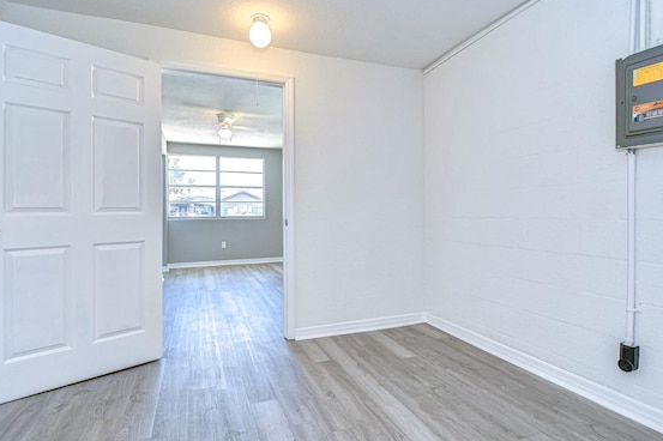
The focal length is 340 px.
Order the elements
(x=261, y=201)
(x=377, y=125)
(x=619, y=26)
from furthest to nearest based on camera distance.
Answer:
(x=261, y=201), (x=377, y=125), (x=619, y=26)

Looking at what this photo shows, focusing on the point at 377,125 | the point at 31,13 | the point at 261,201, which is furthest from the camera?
the point at 261,201

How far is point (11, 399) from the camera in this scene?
1853 millimetres

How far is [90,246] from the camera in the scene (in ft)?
6.83

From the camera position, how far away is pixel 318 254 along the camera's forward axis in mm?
2906

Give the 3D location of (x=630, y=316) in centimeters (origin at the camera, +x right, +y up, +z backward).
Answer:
(147, -47, -171)

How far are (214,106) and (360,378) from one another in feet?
11.8

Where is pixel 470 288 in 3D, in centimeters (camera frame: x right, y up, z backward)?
(111, -54, -275)

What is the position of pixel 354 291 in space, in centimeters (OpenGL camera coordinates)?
(20, -62, -302)

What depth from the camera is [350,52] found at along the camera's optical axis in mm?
2792

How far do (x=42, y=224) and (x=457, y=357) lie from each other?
277cm

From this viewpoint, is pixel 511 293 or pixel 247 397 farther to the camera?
pixel 511 293

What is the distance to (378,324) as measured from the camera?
3.08 metres

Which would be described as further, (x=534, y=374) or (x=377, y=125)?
(x=377, y=125)

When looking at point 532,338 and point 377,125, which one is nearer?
point 532,338

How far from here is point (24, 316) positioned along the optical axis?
6.21ft

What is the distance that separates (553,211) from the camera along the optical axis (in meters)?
2.08

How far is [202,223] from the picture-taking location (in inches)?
257

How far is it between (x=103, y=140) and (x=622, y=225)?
2990 millimetres

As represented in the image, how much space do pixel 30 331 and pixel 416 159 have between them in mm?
3060

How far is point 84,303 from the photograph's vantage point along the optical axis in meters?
2.06

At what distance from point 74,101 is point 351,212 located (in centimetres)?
210

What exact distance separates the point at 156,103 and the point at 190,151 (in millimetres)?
4369
